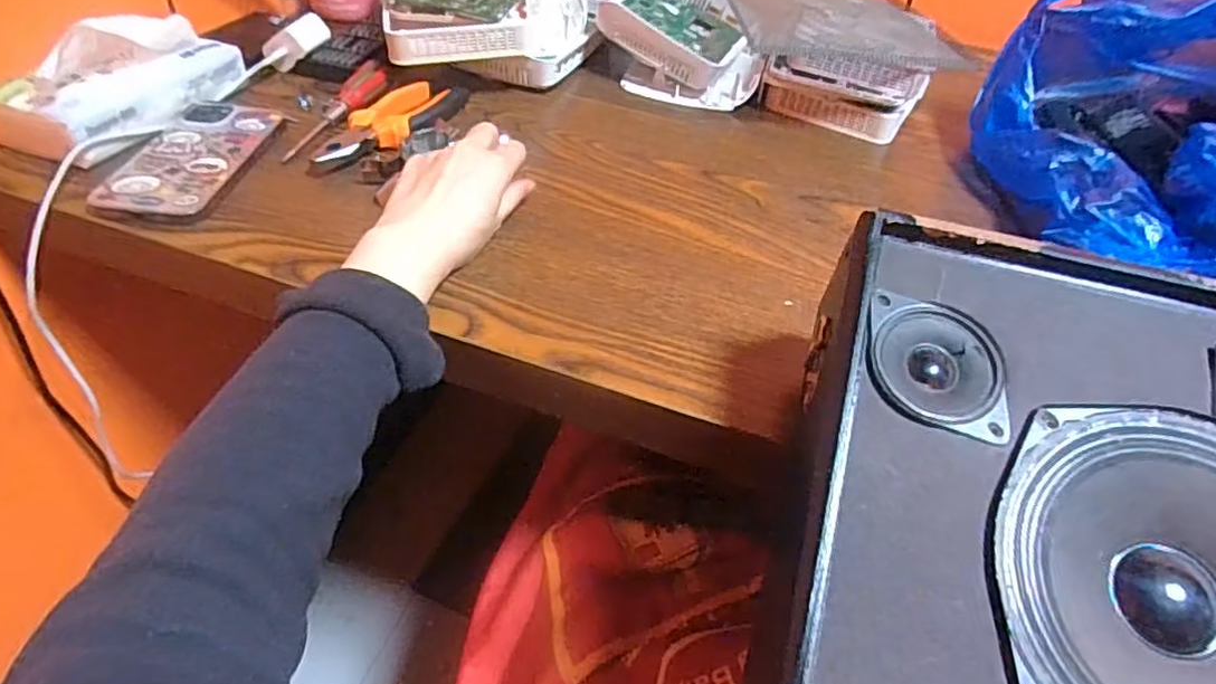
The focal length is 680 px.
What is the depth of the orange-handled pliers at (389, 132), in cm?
52.0
